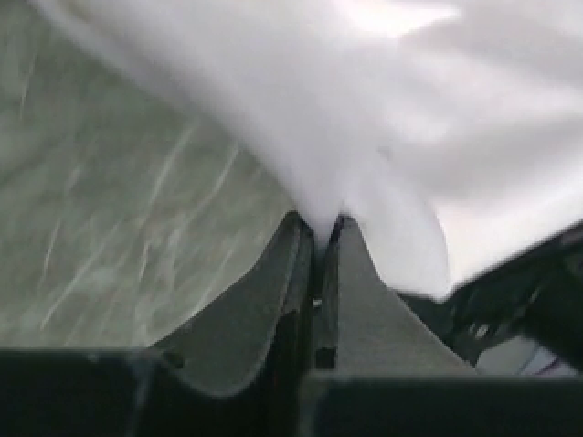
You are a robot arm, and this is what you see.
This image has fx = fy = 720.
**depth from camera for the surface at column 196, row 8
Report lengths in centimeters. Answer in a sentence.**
The surface at column 196, row 8 is at a depth of 22.3 cm.

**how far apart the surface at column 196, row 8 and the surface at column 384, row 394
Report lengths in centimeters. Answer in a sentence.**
In the real scene, the surface at column 196, row 8 and the surface at column 384, row 394 are separated by 20.7 cm, point to point.

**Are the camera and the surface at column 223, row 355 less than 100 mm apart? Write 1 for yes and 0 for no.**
1

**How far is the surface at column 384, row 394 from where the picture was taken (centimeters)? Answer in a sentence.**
The range from the camera to the surface at column 384, row 394 is 3.3 cm.

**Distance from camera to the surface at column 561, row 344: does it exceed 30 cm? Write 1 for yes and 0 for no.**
1

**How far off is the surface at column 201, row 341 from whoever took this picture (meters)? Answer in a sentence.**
From where the picture was taken, the surface at column 201, row 341 is about 0.085 m away.

